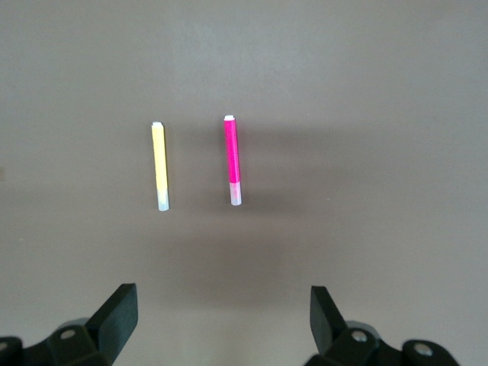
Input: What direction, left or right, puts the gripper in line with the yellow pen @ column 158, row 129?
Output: left
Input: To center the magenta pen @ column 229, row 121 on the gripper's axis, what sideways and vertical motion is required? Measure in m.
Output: left by 0.009 m / up by 0.117 m
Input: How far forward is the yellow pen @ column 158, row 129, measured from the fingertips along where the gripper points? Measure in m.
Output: 0.263 m
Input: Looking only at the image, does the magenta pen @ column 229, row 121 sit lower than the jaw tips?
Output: no
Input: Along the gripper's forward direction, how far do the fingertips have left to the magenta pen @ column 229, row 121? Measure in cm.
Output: 26.0 cm
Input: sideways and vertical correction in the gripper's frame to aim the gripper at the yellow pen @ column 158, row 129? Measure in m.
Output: left by 0.109 m / up by 0.107 m
